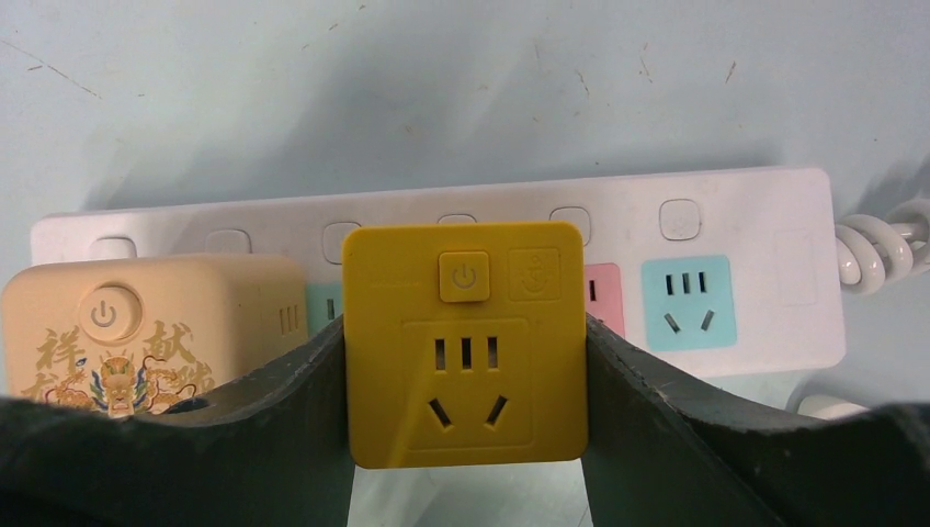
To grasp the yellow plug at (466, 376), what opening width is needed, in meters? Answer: 0.056
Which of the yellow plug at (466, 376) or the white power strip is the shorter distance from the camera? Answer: yellow plug
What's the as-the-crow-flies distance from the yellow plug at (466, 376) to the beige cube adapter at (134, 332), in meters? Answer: 0.080
